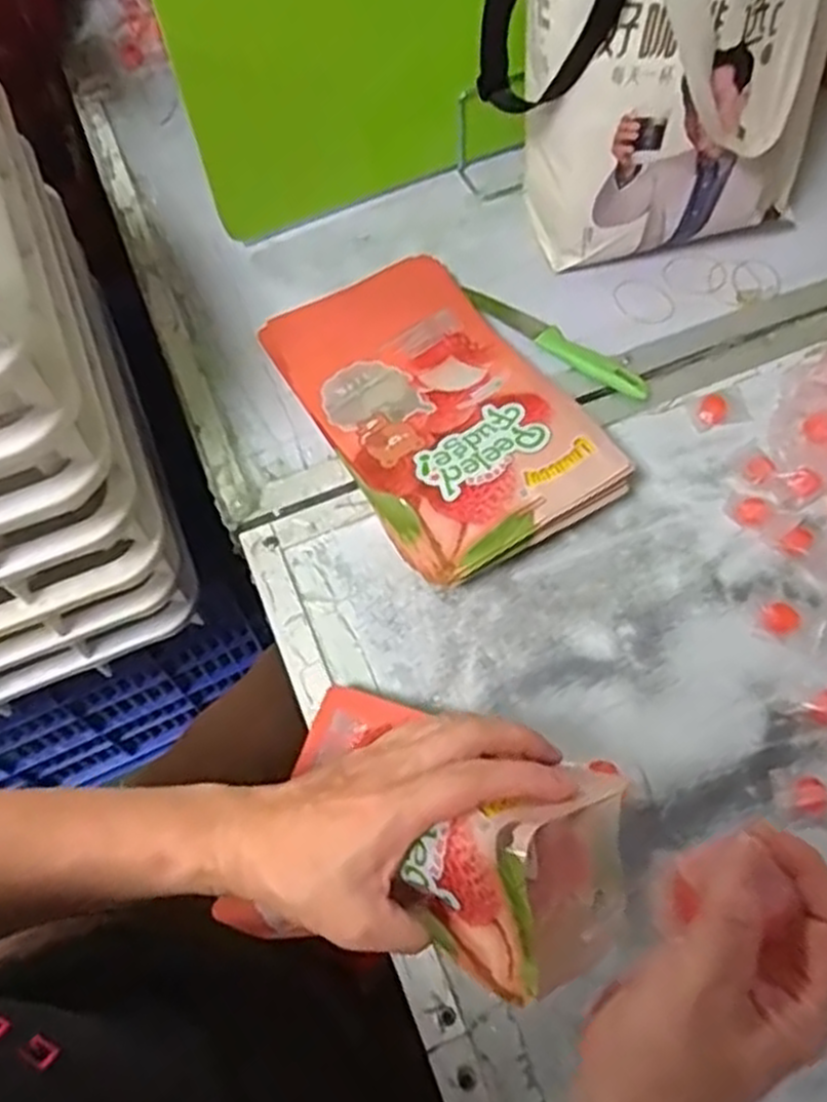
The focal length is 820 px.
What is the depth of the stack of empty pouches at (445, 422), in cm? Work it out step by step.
Edges: (360, 281), (537, 544)
Actual size ≈ 24.6 cm
Size in the image = sqrt((537 - 360)^2 + (544 - 281)^2) = 317 px
Depth = focal length * actual size / size in the image = 820 * 24.6 / 317 = 63.6 cm
